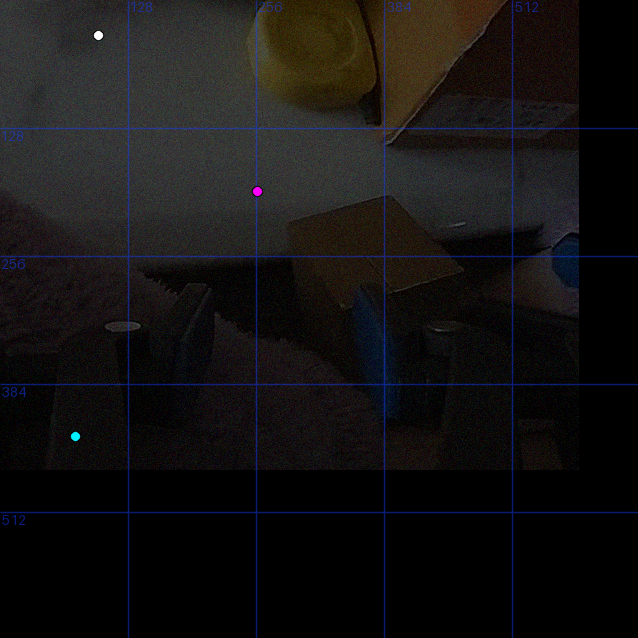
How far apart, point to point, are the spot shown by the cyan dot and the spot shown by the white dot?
219 millimetres.

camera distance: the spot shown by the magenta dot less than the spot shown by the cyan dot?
No.

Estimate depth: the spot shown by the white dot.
258 millimetres.

